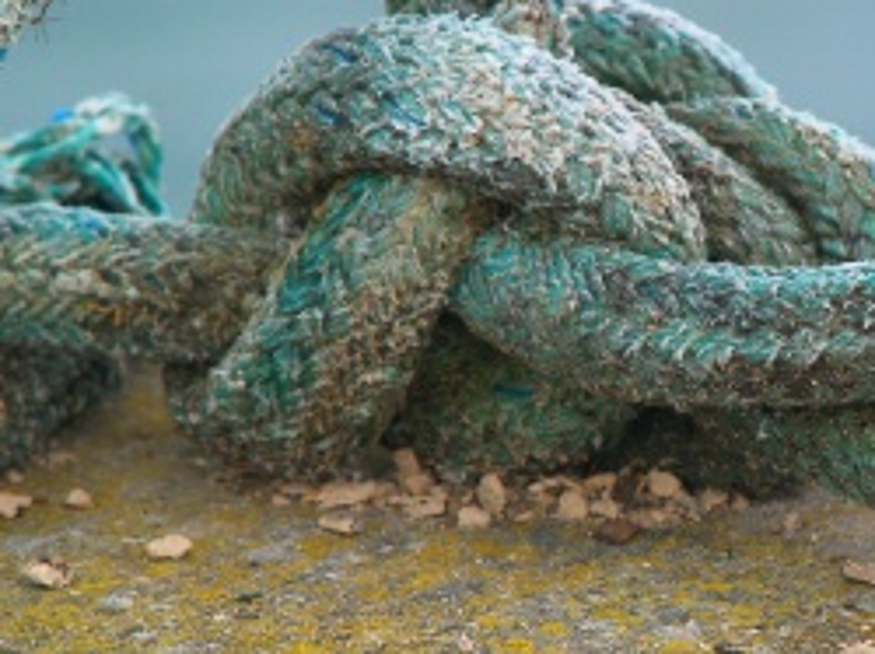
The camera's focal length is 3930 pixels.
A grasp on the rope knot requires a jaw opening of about 0.099 metres.
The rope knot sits 0.804 metres from the camera.
